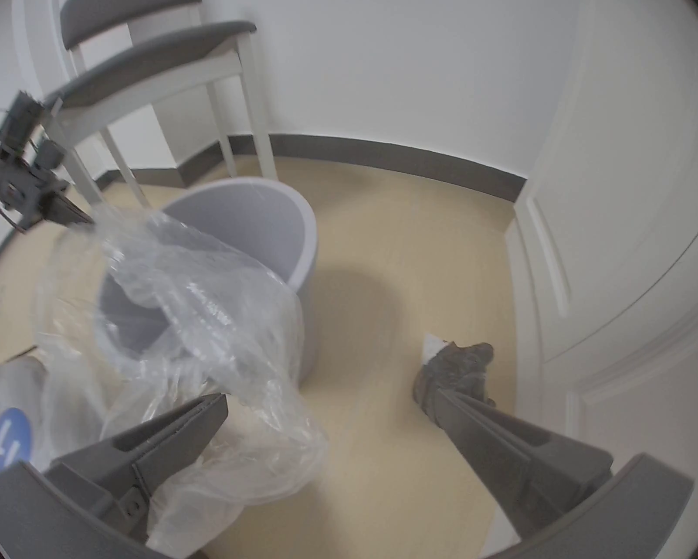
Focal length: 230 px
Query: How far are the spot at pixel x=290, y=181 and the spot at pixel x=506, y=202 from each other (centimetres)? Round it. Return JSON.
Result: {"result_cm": 71}
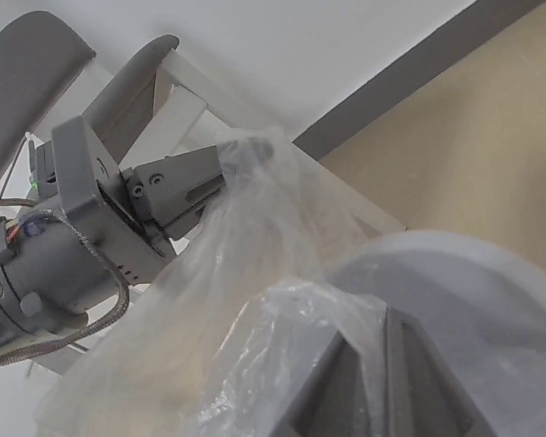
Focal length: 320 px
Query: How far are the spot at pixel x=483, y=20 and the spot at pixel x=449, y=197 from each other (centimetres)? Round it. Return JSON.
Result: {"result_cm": 40}
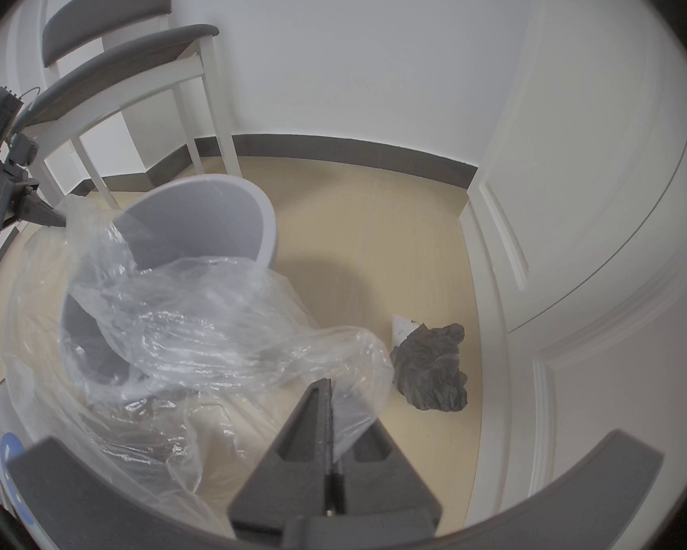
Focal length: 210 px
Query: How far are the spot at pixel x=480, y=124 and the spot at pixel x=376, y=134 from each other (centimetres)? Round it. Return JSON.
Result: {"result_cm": 34}
